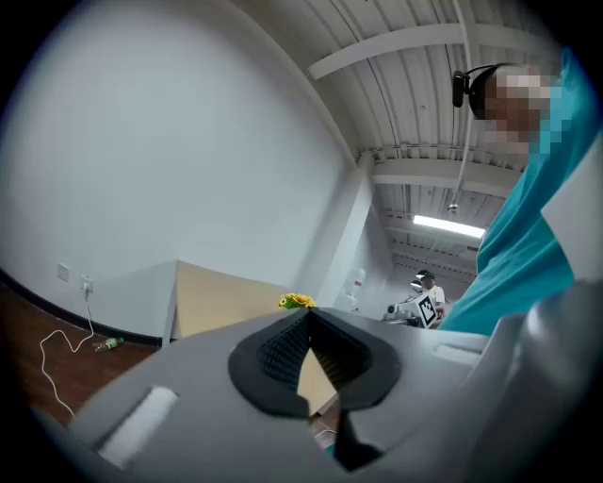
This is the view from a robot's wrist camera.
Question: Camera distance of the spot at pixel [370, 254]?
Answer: ~3.25 m

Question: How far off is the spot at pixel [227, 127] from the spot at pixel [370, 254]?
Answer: ~3.48 m

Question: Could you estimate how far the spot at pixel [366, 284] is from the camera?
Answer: ~3.49 m

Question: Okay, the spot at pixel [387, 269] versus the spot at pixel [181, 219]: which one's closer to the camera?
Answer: the spot at pixel [181, 219]

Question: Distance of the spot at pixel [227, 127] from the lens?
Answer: ~0.73 m

